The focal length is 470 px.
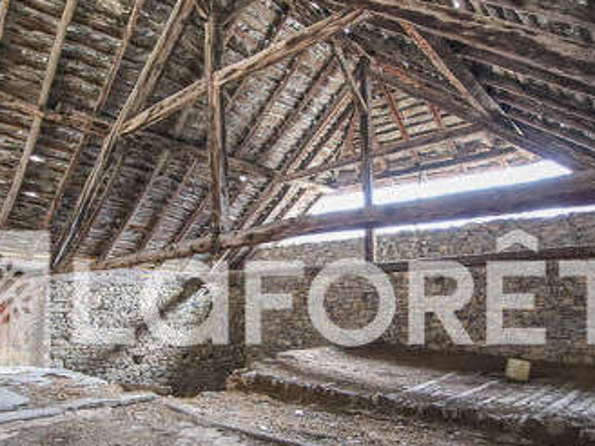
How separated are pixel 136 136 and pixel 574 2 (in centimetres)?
595

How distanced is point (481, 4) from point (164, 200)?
6.33 m

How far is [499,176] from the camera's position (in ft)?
28.6

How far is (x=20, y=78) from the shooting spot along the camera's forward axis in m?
6.16

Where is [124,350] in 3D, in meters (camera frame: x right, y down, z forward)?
(-3.60, 2.71, 9.07)

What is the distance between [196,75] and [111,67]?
48.9 inches

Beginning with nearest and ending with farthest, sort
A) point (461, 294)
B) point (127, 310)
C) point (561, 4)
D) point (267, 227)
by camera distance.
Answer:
point (561, 4)
point (267, 227)
point (461, 294)
point (127, 310)

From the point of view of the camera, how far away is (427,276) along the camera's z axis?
8.16 m

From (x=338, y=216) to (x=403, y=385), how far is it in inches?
109

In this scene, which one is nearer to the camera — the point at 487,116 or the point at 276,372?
the point at 487,116

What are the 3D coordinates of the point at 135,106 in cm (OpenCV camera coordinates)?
(-232, -152, 679)

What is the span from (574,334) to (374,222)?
460cm

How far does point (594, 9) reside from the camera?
2.77 metres

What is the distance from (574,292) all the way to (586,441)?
3483 mm

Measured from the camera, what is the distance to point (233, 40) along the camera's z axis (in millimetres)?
6866

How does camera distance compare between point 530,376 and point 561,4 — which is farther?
point 530,376

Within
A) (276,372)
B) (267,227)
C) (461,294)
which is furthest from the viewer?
(461,294)

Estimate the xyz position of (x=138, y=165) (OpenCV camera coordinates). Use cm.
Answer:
(-267, -82, 783)

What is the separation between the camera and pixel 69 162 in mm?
7317

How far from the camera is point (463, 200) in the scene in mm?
3555

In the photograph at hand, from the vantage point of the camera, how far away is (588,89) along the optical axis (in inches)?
146

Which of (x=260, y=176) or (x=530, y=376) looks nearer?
(x=530, y=376)

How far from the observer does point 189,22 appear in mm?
6500
